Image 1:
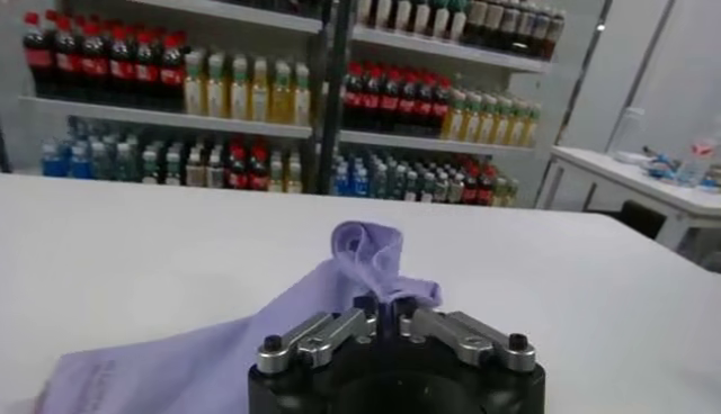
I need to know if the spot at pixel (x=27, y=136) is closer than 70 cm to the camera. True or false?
false
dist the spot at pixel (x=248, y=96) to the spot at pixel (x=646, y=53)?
236 cm
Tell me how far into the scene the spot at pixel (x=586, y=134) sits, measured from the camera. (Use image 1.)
237 cm
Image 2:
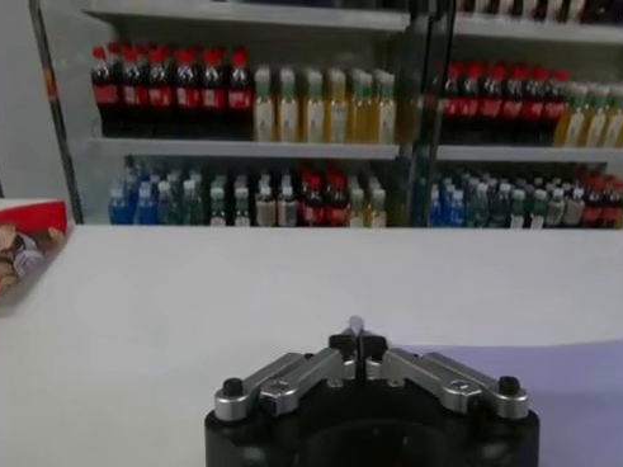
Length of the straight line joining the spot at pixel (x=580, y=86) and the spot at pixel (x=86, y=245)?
146 cm
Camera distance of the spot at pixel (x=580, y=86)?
129 cm
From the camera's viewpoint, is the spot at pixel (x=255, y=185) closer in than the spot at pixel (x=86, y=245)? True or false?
false
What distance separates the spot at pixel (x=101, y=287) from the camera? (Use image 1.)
35 cm
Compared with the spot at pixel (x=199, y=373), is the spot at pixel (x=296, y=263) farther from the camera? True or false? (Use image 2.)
true
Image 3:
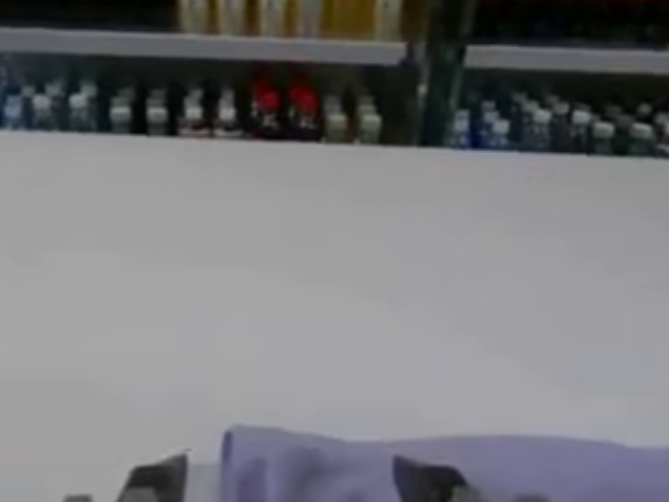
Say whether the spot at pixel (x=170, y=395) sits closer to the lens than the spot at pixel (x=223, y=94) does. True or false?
true
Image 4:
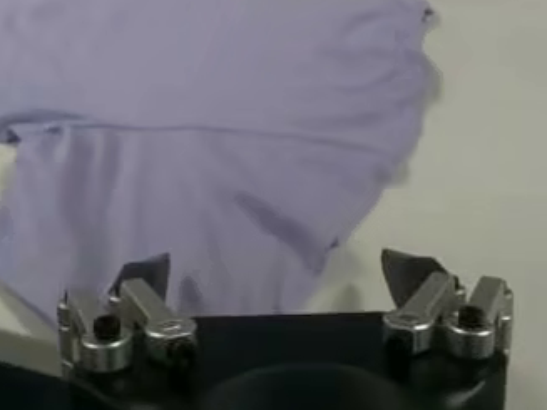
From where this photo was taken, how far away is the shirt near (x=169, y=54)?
41 cm
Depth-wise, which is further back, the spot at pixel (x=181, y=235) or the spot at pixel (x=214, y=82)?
the spot at pixel (x=214, y=82)
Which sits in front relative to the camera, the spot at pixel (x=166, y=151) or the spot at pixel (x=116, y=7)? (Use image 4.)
the spot at pixel (x=166, y=151)
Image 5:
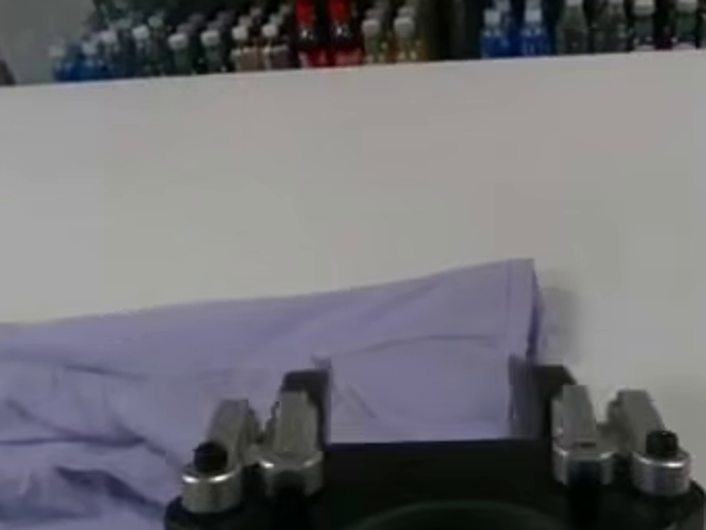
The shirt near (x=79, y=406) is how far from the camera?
35 cm
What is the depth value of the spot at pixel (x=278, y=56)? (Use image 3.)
136 cm
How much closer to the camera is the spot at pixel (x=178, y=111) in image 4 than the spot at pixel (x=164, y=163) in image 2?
113 cm
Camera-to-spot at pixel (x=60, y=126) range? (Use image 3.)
137 cm
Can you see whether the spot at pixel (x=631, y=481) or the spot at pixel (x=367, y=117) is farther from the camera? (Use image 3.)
the spot at pixel (x=367, y=117)
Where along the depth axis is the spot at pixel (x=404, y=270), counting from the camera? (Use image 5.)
40 cm
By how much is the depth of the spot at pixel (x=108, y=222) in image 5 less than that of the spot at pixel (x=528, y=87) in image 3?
121 cm
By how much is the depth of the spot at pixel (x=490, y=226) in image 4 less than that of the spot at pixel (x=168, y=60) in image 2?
90 cm
